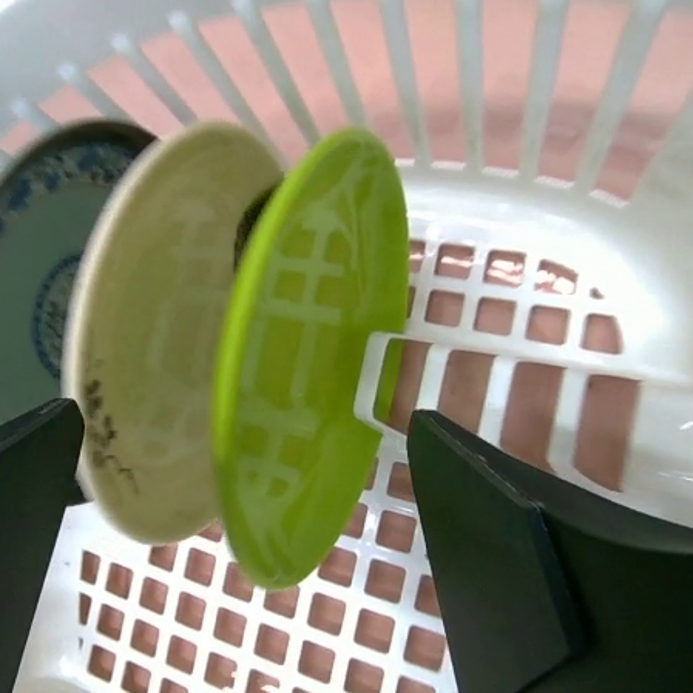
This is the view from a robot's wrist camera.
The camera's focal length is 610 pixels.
1. Taking the lime green plate at (321, 273) as reference, does the dish rack at (568, 119) lie to the right or left of it in the picture?
right
2. Does a forward move of 0.04 m leave the gripper's fingertips short of the lime green plate at (321, 273)? (yes/no)
yes
3. Will moving the gripper forward by 0.068 m undershoot the dish rack at (568, 119) at the fingertips? (yes/no)
yes
4. Considering only the image's vertical axis, to reach the lime green plate at (321, 273), which way does the dish rack at (568, 119) need to move?
down
